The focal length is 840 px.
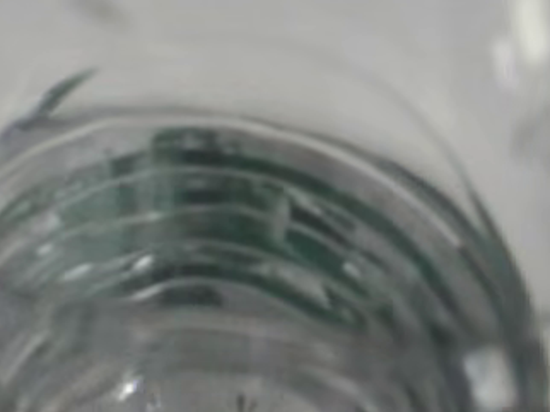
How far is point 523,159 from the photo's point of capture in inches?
8.64

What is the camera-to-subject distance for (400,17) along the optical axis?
0.259m

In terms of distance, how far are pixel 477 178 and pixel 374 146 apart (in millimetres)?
25

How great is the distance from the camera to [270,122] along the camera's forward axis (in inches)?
8.32

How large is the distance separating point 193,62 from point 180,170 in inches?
2.04

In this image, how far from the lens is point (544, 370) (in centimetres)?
17.4

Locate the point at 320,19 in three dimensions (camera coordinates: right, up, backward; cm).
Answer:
(1.4, 5.6, -25.2)

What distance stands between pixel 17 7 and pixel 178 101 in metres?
0.061

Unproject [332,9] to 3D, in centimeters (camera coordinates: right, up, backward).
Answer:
(1.8, 6.0, -25.7)

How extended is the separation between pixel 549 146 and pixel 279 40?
7.7 cm

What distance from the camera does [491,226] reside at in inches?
7.87

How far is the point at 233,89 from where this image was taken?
221 millimetres

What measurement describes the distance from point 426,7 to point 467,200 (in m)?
0.085

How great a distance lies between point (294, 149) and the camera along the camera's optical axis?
0.201 m

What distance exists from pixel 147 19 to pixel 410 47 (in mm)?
77

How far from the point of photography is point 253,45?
0.782ft

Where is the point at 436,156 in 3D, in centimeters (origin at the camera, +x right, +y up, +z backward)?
(4.0, 1.3, -21.4)

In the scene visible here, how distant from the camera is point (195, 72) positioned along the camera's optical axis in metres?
0.225
